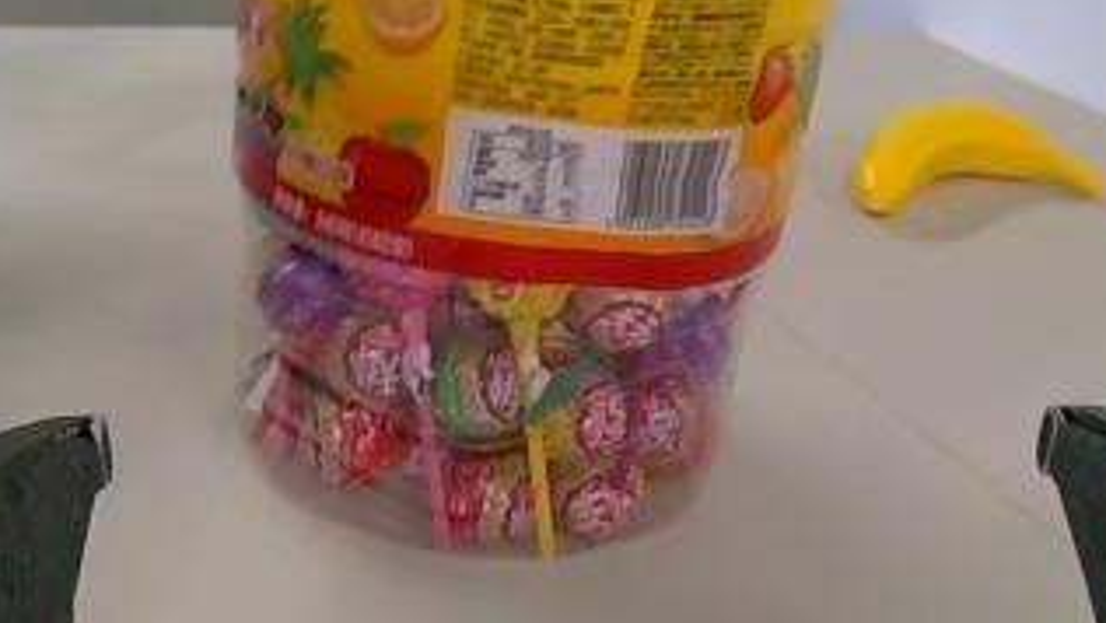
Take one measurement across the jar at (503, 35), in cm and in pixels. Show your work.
Actual size ≈ 13.0 cm
Edges: (239, 35), (827, 35)
Size in the image = 827 − 239 = 588 px
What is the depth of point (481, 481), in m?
0.329
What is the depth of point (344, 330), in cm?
31.9
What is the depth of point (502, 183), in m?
0.285
